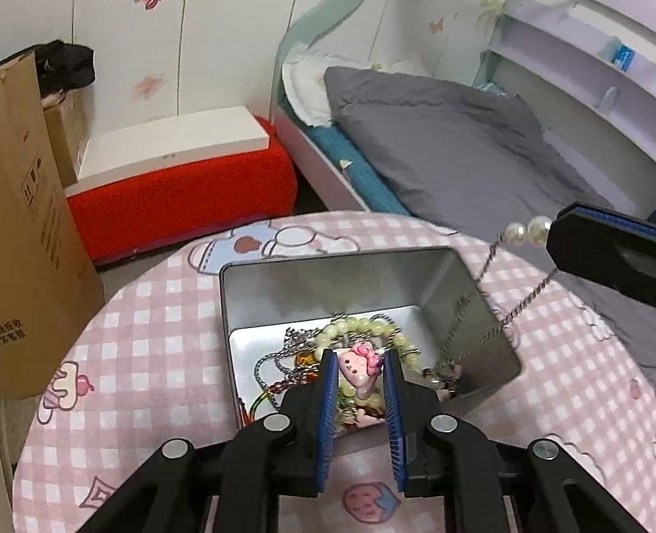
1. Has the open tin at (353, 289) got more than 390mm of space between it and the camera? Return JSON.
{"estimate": false}
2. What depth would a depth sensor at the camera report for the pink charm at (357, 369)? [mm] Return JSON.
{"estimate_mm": 119}
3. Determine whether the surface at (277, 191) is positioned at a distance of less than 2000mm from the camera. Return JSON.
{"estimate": true}
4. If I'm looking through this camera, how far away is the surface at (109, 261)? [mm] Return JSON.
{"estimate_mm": 976}
